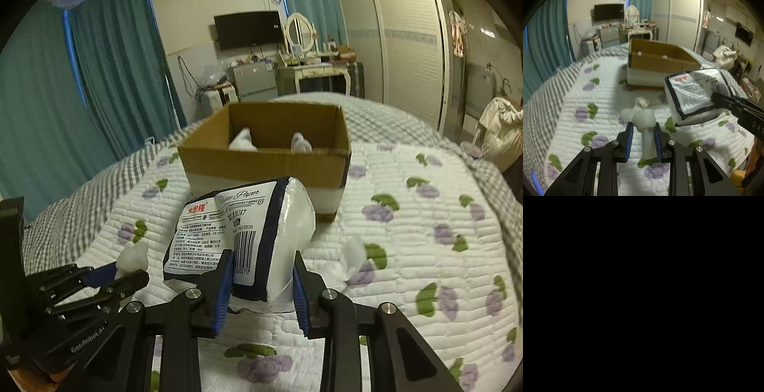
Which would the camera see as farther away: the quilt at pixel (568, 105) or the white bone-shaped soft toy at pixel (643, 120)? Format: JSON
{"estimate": "quilt"}

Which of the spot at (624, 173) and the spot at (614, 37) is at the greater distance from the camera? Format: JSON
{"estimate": "spot at (614, 37)"}

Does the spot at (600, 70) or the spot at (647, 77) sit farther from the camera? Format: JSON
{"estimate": "spot at (600, 70)"}

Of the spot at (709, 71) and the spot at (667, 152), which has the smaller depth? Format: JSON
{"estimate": "spot at (667, 152)"}

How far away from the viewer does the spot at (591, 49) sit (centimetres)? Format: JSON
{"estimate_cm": 124.2}

